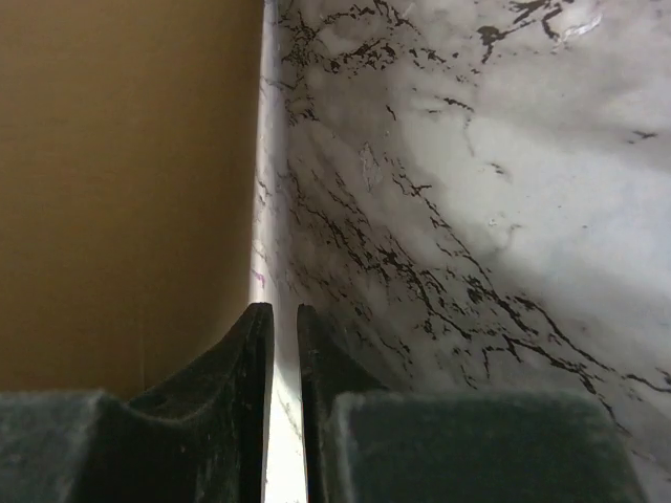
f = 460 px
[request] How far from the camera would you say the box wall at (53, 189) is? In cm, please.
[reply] about 10.7 centimetres
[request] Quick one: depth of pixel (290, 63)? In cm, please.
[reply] about 14.7 centimetres
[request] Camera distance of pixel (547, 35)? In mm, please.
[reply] about 68 millimetres
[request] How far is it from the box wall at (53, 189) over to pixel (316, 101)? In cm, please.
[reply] about 7.5 centimetres
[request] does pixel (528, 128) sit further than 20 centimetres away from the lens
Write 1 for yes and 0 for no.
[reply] 0
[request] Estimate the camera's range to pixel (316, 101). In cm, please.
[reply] about 13.5 centimetres
